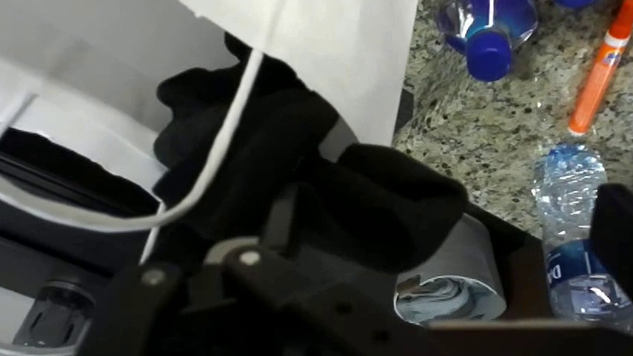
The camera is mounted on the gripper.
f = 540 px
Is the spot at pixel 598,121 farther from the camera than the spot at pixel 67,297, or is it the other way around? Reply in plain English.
The spot at pixel 67,297 sits farther back.
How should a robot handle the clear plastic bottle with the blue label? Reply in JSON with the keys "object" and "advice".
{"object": "clear plastic bottle", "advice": "Grip it gently around the body, since thin plastic can crumple if squeezed hard."}
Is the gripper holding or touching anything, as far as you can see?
The dark gripper parts overlap a bundle of black fabric, but it's unclear whether they are actually gripping it.
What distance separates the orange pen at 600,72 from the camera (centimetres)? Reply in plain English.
40.7 cm, roughly.
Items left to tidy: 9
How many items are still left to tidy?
9 items
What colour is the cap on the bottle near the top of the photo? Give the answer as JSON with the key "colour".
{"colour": "blue"}
